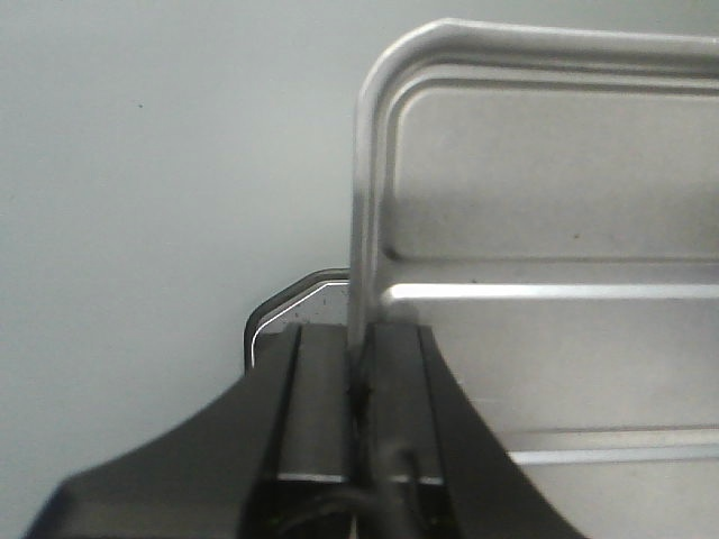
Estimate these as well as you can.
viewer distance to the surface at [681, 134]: 13 centimetres
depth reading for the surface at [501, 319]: 13 centimetres
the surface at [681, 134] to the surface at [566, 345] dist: 6 centimetres
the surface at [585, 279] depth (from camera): 13 centimetres
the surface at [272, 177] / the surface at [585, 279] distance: 84 centimetres
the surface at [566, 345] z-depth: 13 centimetres
